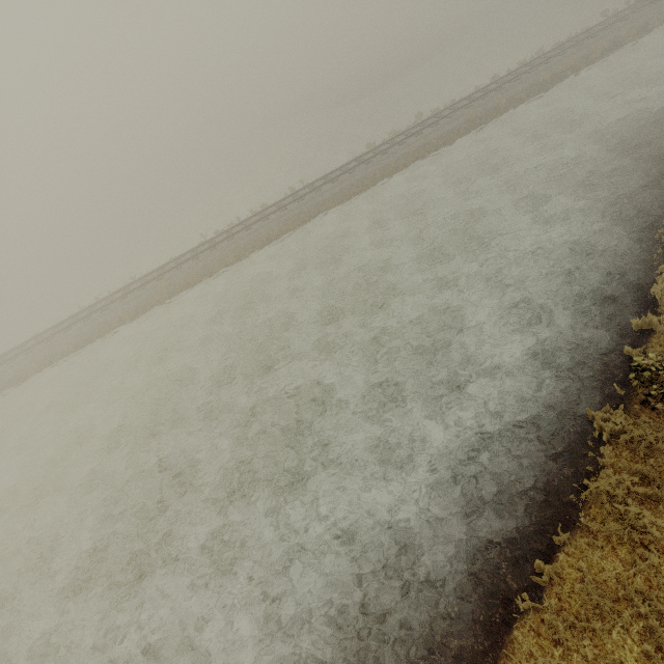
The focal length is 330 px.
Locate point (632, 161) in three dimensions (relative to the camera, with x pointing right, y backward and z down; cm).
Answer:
(1237, -1367, -703)

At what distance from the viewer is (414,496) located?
25.8 ft

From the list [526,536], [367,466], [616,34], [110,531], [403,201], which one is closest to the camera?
[526,536]

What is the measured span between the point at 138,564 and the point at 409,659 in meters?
7.80

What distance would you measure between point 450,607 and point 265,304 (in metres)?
14.1

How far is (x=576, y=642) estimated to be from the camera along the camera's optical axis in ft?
17.2

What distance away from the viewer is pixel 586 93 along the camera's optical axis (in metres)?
20.3

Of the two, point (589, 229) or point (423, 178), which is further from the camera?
point (423, 178)

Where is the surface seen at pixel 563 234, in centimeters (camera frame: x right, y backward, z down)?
(852, -1220, -357)

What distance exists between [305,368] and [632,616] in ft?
32.1

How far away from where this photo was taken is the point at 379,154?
24250 mm

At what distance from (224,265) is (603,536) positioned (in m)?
21.8

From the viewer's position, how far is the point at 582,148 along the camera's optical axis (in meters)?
15.9

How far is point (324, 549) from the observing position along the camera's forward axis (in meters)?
7.84

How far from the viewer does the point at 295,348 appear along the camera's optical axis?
13.7 metres

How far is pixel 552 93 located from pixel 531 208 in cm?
1507

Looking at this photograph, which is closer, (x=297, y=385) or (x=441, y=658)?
(x=441, y=658)

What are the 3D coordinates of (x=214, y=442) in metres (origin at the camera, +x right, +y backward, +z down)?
(-4.14, -11.68, 3.89)

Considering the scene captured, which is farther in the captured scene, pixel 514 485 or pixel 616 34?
pixel 616 34

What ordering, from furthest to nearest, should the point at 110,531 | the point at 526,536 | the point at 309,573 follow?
the point at 110,531
the point at 309,573
the point at 526,536
